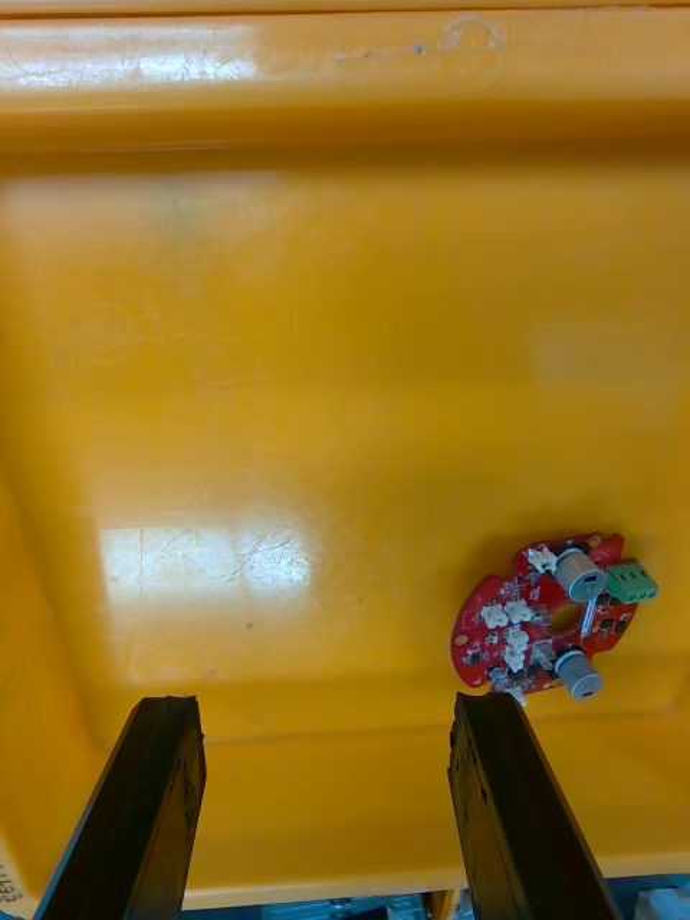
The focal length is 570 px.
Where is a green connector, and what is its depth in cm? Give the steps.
Position in the image: (630, 582)
Endpoints: (632, 561), (632, 603)
Size in pixels = 603 - 561 = 42 px
Real size: about 1.7 cm
Depth = focal length * real size / size in pixels = 570 * 1.7 / 42 = 23.1 cm
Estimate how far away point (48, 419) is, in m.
0.20
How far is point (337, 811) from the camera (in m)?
0.26
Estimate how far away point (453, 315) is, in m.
0.19
